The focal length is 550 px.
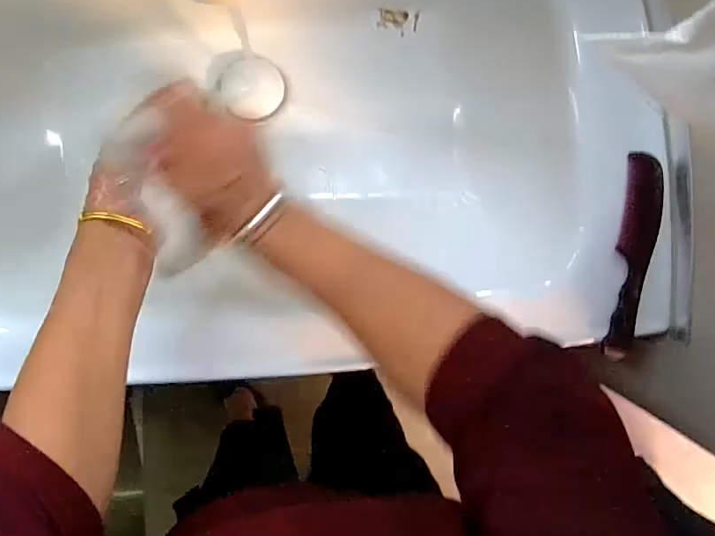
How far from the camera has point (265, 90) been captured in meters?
0.548

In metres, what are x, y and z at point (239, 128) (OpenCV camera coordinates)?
(-0.076, -0.094, 0.351)

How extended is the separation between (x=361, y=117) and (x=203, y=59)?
0.184 meters

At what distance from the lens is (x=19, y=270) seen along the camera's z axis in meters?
0.474

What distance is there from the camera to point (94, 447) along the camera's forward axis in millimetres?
299

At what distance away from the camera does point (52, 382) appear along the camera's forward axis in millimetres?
297

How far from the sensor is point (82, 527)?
10.06 inches

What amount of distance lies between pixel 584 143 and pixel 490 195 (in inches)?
4.31

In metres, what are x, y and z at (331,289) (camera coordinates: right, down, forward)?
(-0.017, 0.014, 0.359)

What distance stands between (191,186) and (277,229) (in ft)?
0.211

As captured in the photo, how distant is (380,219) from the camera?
0.552 m

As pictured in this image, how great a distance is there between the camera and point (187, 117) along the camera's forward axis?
1.111 ft

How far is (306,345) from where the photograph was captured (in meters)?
0.421

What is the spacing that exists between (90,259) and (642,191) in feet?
1.584

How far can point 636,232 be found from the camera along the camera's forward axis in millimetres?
477

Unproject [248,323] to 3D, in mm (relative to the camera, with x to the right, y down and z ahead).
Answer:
(-86, 44, 423)
